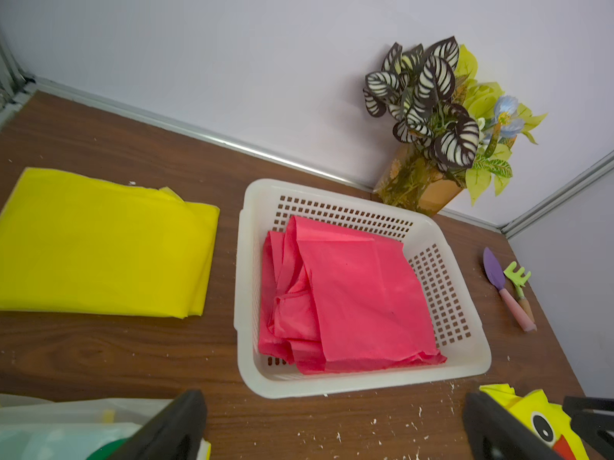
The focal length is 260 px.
Nearest to the fingers out of the raincoat seen at x=357, y=294 and the basket seen at x=365, y=384? Answer: The basket
